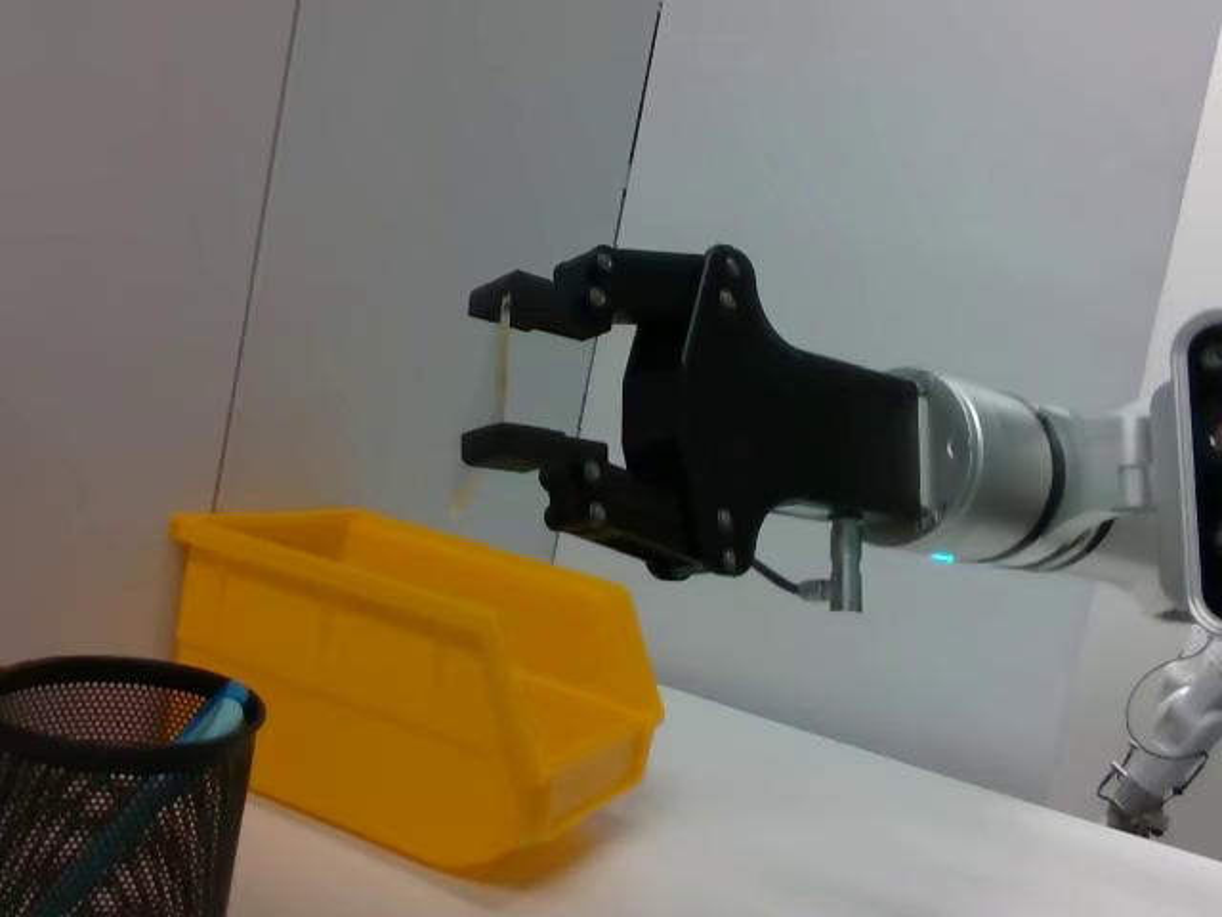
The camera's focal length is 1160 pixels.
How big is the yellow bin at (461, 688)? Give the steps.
Actual size ≈ 23.5 cm
Opposite edges: (180, 624), (646, 759)
Size in pixels = √((646 − 180)² + (759 − 624)²) = 485 px
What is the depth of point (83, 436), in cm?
49.9
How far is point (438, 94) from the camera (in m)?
0.675
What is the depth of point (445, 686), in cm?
49.5
